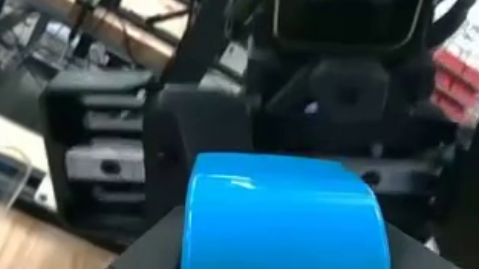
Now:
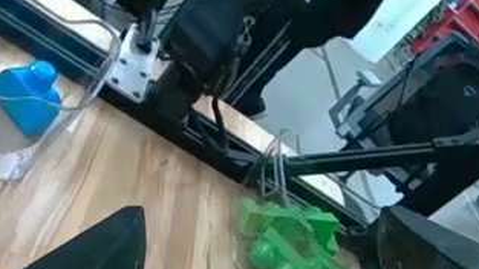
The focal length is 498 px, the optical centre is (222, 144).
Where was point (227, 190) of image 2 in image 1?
out of view
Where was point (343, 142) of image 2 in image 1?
hidden
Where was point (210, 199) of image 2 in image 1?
out of view
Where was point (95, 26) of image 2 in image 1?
[28, 144]
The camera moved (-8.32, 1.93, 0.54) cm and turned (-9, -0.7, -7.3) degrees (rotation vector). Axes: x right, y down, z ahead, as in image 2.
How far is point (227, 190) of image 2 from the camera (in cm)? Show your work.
Same point in image 1: out of view, so can't triangulate
Depth ≈ 64.1 cm
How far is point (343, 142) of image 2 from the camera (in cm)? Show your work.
Same point in image 1: hidden, so can't triangulate
Depth ≈ 230.3 cm
